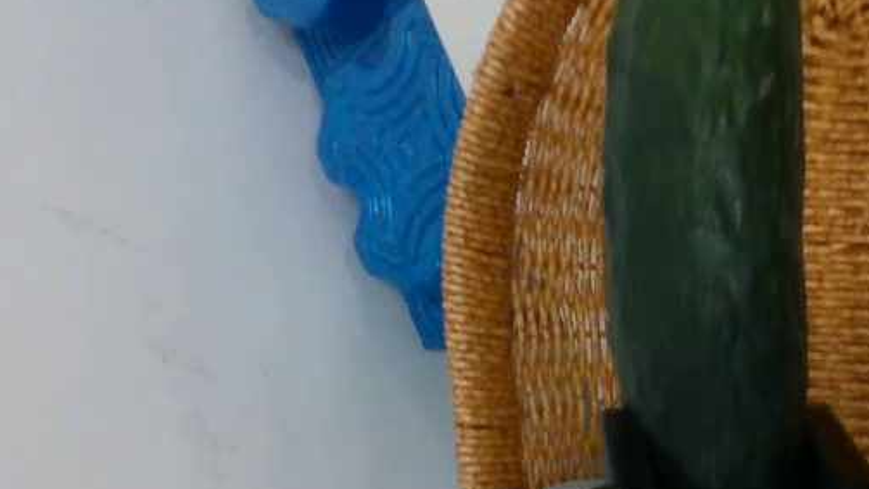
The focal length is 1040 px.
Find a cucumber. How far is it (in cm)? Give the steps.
Location: (705, 63)
Edges: (608, 285), (805, 277)
Apparent span = √((805 - 608)² + (285 - 277)²) = 197 px
Actual span ≈ 3.1 cm
Distance = focal length · actual span / apparent span = 1040 · 3.1 / 197 = 16.4 cm
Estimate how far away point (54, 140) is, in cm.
60.2
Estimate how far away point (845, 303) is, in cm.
30.1
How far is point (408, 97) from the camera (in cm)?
79.9
